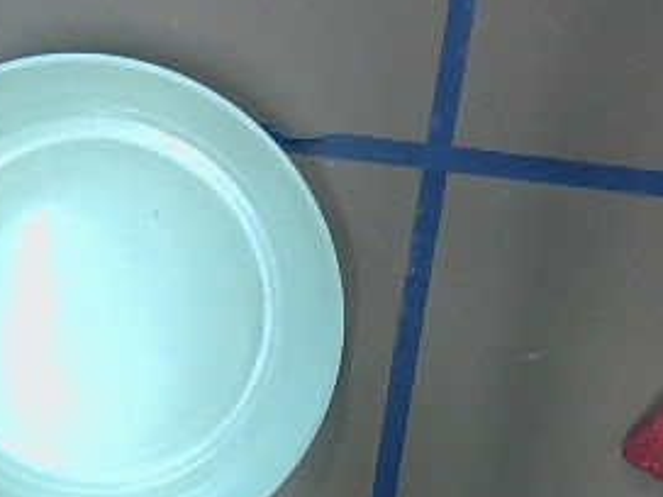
> Guess how far point (542, 486) is from the lens. Roughly is fine. Say it as you would aloud.
forty-seven centimetres
> How far from the camera would you say point (483, 81) is? Roughly is fine. Say it as you would aloud.
forty-five centimetres
> How far from the camera would you say point (96, 42) is? Roughly is fine. Say it as you would aloud.
forty-four centimetres
> camera to point (644, 473) distance pls
Roughly is fine. Say it as you would aloud.
forty-seven centimetres
> What depth would a depth sensor at the camera report for point (152, 13)? Roughly is fine. Say it as you would aloud.
forty-four centimetres
> I'd like the distance from the camera to point (644, 466). Roughly is fine. Say it as you would aloud.
forty-six centimetres
> What's the distance from my viewpoint to point (349, 495)? Roughly is fine. Say it as you would aloud.
forty-seven centimetres
